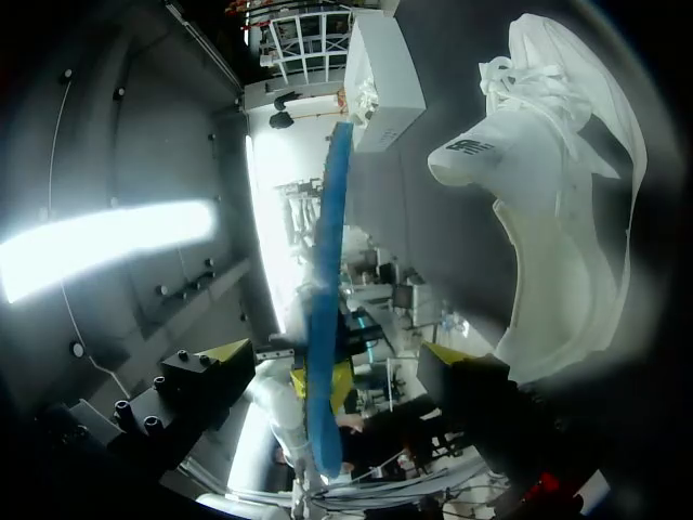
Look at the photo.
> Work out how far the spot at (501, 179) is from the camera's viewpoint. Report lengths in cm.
7
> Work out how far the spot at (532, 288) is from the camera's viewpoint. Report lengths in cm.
12
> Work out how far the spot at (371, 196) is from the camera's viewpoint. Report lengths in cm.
105
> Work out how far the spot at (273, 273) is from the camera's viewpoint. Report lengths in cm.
458
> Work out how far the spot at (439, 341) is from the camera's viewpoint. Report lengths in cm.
216
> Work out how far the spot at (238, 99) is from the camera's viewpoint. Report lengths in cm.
375
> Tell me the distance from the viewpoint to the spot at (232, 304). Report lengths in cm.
392
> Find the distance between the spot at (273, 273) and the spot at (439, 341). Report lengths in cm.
347
